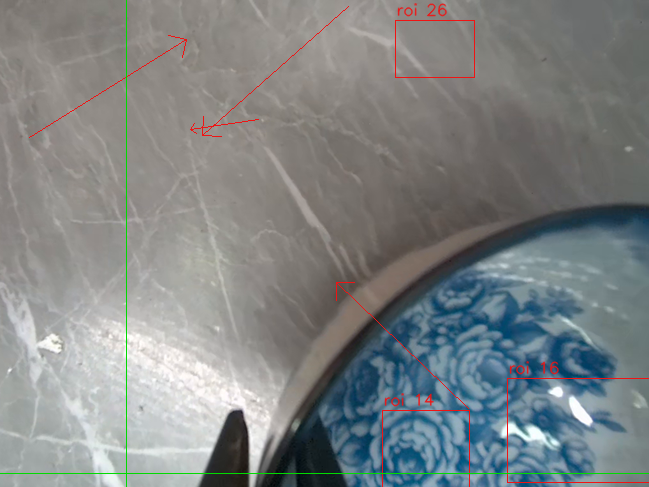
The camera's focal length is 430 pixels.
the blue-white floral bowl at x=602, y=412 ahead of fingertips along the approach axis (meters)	0.014
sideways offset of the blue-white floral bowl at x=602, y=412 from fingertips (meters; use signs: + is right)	+0.089
